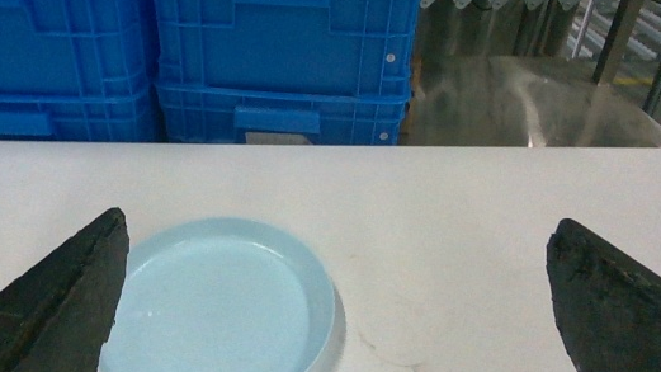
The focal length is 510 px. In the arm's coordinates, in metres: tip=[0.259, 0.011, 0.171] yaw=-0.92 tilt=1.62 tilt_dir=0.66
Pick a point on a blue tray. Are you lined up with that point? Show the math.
Blue tray: pixel (221, 312)
Going straight down, the gripper lands: below the picture
Offset right in the picture ≈ -0.064 m
Offset up in the picture ≈ 0.195 m
Picture right, in the arm's axes = (cos(yaw), sin(yaw)) = (cos(-0.92), sin(-0.92)) = (0.606, -0.796)
Picture up, in the arm's axes = (-sin(yaw), cos(yaw)) = (0.796, 0.606)
Move = offset right × picture right + offset up × picture up = -0.064 × (0.606, -0.796) + 0.195 × (0.796, 0.606) = (0.116, 0.169) m
Target = tip + move = (0.259, 0.011) + (0.116, 0.169) = (0.375, 0.180) m
Distance to move = √(0.116² + 0.169²) = 0.205 m
Lined up (within 0.02 m)? 0.205 ≥ 0.02, so no
